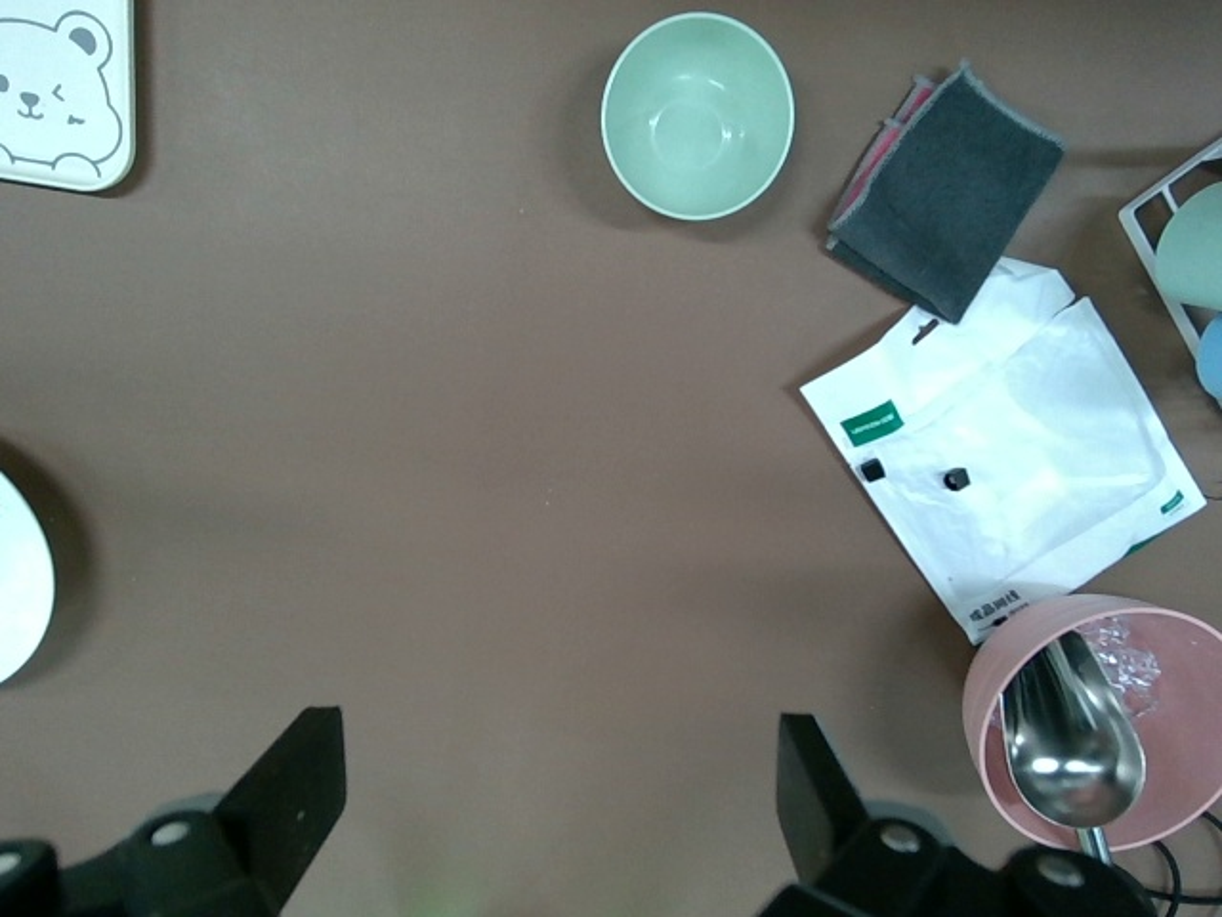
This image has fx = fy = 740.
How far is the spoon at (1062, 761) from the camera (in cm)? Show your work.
True size ≈ 9.7 cm
Endpoints: (1016, 786), (1131, 725)
Apparent size = √((1131 − 1016)² + (786 − 725)²) = 130 px
Distance = focal length × true size ÷ apparent size = 740 × 9.7 ÷ 130 = 55.2 cm
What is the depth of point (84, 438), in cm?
54.4
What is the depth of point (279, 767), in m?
0.12
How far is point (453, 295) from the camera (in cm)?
52.6
